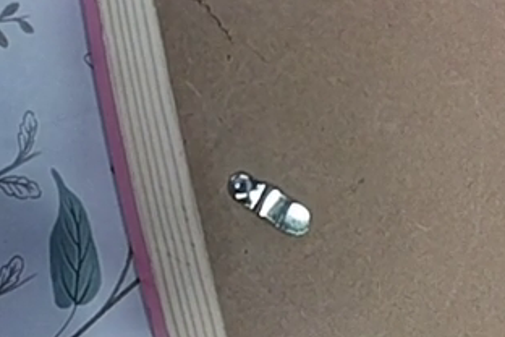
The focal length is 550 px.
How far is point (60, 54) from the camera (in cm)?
13.7
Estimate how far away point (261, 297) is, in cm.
14.2
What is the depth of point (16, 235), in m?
0.13
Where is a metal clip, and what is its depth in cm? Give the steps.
Position in the image: (250, 191)
Edge pixels: (230, 177), (308, 229)
Size in pixels = √((308 − 230)² + (229 − 177)²) = 94 px
True size ≈ 2.6 cm
Distance from the camera = focal length × true size ÷ size in pixels = 550 × 2.6 ÷ 94 = 15.2 cm
